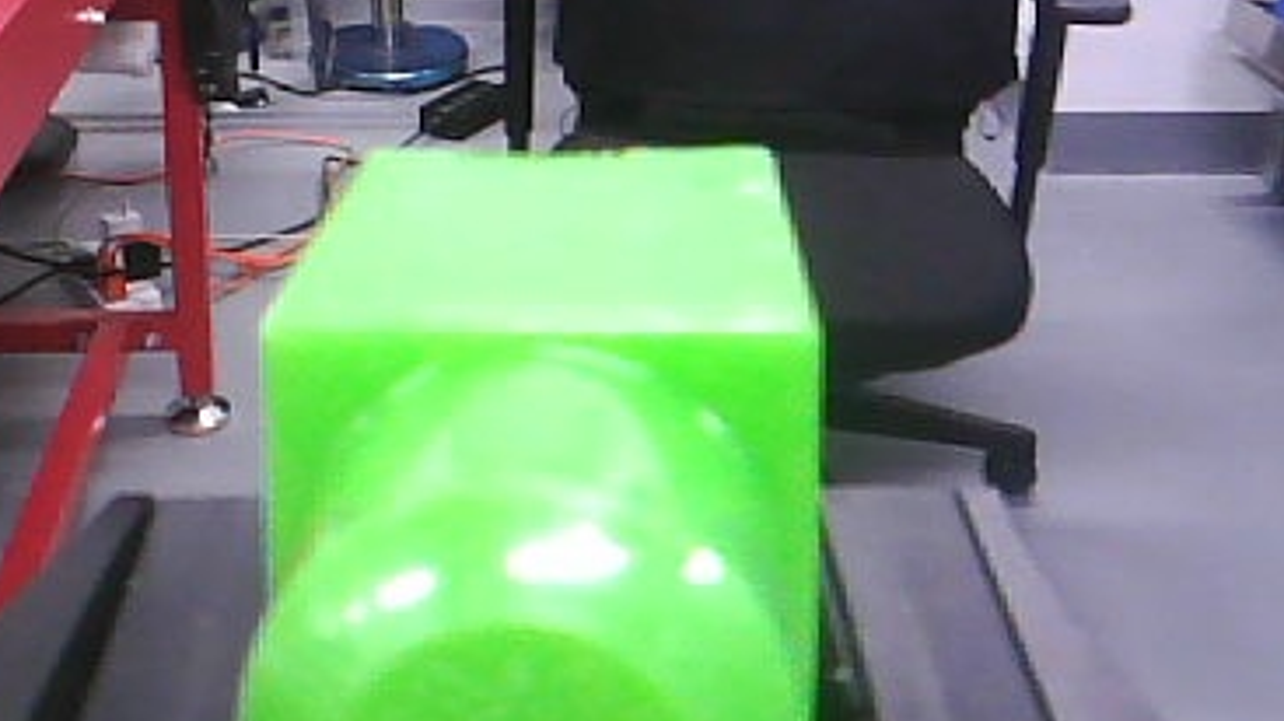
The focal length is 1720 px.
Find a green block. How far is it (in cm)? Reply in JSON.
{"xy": [533, 404], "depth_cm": 8.7}
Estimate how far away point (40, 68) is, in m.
1.22
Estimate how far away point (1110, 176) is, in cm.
273.5
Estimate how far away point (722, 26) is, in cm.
190.6
